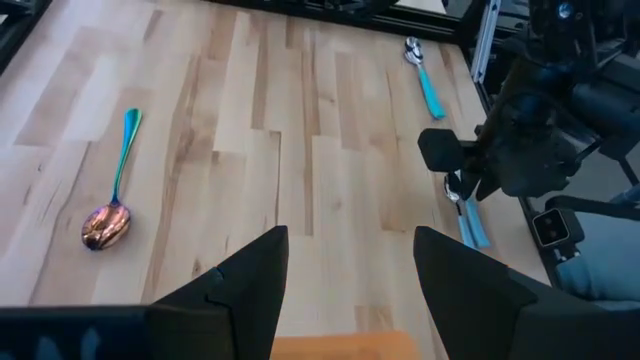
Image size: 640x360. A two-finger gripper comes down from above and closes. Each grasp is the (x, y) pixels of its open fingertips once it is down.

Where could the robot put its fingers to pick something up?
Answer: [[74, 229], [141, 224]]

